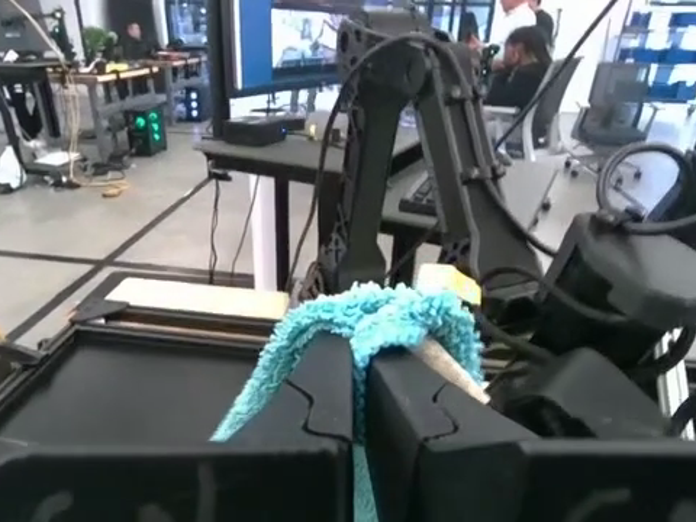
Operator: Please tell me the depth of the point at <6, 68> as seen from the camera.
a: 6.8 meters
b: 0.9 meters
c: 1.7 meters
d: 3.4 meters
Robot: d
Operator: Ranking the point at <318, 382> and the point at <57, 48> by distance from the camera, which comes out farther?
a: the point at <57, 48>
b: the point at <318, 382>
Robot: a
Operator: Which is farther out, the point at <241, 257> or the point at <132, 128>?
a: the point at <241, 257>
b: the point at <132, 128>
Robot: b
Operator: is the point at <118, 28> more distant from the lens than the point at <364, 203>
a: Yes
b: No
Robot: a
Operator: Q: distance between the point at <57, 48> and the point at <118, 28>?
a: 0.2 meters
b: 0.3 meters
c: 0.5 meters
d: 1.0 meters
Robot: d
